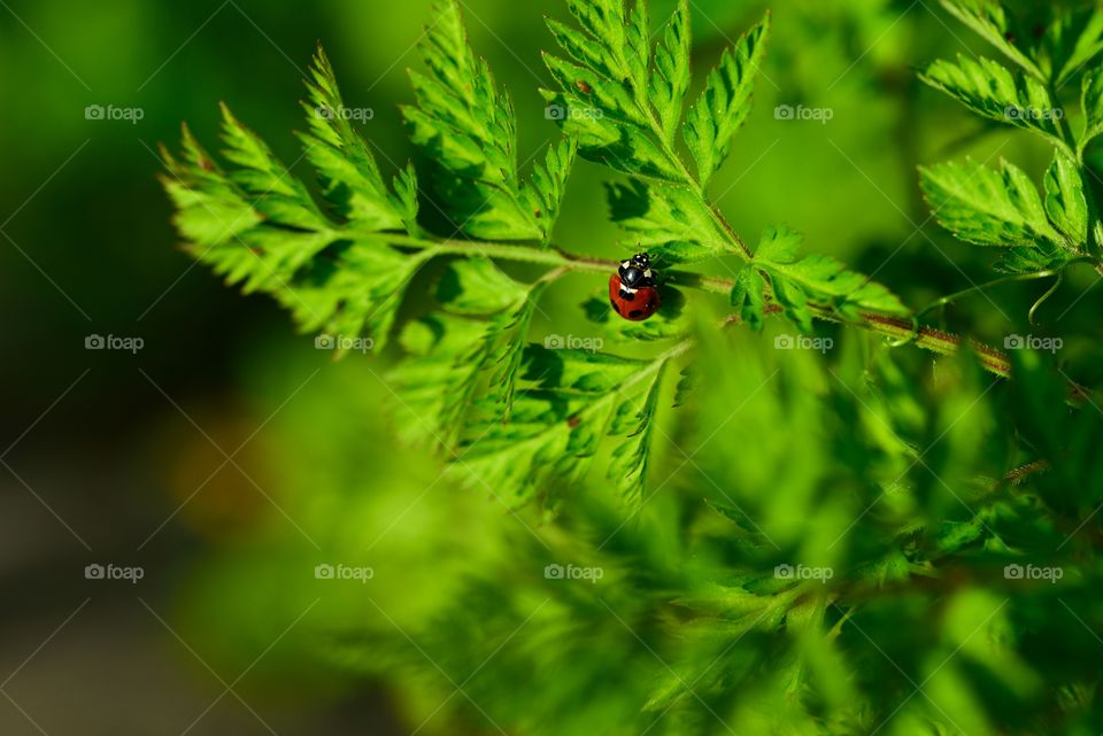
* **est. length of the green leaf located at (557, 423):** 0.028 metres
* **breadth of the green leaf located at (557, 423):** 0.018 metres
* **the green leaf located at (557, 423) distance to camera:** 0.138 metres
* **sensor-to-ladybug located at (634, 289) distance:** 0.133 metres
